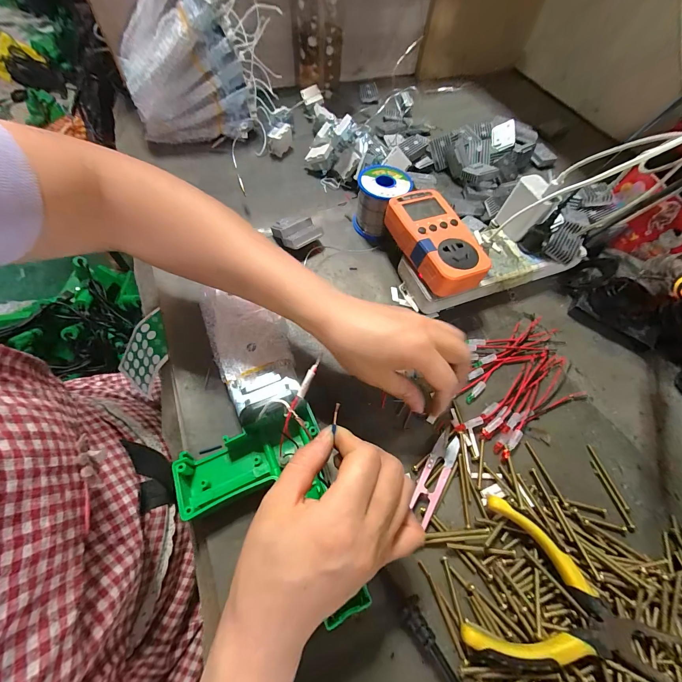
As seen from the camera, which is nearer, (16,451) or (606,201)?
(16,451)

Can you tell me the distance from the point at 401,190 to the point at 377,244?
7.0 cm

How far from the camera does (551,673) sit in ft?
0.68

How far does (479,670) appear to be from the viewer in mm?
213

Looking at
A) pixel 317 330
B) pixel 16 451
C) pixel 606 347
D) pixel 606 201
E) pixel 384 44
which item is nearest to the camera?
pixel 16 451

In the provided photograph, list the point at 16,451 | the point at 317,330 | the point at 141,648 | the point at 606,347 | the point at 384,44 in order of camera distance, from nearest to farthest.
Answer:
the point at 16,451 < the point at 317,330 < the point at 141,648 < the point at 606,347 < the point at 384,44

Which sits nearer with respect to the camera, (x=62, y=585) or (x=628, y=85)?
(x=62, y=585)

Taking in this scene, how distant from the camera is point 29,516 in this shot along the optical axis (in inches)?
5.97

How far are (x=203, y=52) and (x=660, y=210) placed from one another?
0.60 meters

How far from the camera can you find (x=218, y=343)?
0.29m

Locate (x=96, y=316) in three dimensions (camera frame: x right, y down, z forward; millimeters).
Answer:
(-634, -63, 792)

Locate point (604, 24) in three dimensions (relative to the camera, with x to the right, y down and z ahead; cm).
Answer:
(47.0, -56.3, 54.5)

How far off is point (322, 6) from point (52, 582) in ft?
2.35

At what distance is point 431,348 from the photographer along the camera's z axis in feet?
0.71

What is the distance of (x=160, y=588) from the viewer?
0.27 m

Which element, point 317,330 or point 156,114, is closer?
point 317,330

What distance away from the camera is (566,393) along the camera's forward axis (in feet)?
1.04

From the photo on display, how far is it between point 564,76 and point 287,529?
3.055 feet

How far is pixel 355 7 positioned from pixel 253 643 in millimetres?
792

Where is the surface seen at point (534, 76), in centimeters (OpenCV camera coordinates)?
(42.3, -57.9, 67.1)

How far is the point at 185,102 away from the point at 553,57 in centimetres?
72.3

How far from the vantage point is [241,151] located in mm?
477

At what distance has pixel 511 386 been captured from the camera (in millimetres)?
317
